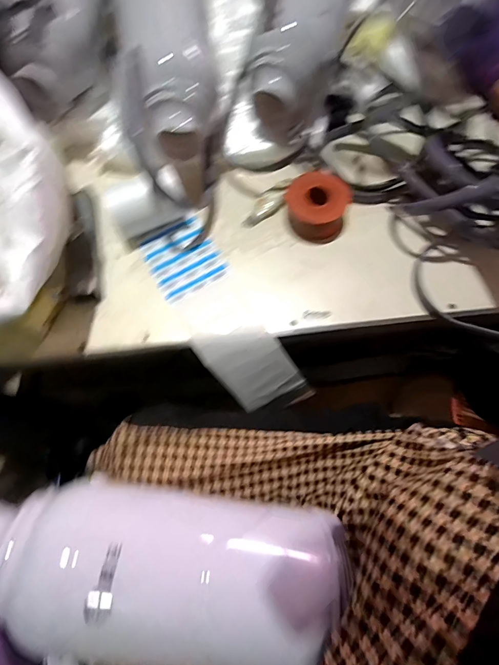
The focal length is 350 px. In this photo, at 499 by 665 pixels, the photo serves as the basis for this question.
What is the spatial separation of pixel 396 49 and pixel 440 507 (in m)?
0.737

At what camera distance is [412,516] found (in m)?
0.257

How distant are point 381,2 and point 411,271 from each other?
559 mm

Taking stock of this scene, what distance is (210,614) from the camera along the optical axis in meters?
0.322

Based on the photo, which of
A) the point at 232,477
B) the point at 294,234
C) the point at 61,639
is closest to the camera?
the point at 61,639

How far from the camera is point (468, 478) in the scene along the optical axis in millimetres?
246

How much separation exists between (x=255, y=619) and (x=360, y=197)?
601 mm

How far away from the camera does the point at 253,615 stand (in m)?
0.329

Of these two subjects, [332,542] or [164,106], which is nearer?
[332,542]

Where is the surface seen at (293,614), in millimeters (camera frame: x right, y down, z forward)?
(38, 245, 307)

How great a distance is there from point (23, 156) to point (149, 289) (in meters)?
0.229

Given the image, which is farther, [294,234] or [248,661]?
[294,234]

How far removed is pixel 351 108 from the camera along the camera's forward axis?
2.069 ft

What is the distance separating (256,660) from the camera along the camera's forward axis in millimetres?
311

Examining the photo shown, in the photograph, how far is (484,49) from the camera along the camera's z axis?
0.428 metres

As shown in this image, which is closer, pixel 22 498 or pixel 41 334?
pixel 41 334

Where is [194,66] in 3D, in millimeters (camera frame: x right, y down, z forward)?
(-79, -380, 506)

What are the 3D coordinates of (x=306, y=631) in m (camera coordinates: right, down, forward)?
(0.049, 0.258, 0.305)

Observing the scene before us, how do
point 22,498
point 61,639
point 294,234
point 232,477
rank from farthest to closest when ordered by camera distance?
point 22,498 → point 294,234 → point 232,477 → point 61,639

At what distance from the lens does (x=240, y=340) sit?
1.742 ft

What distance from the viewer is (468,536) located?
0.220 metres

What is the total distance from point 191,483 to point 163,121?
1.610 feet

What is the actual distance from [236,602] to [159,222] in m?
0.509
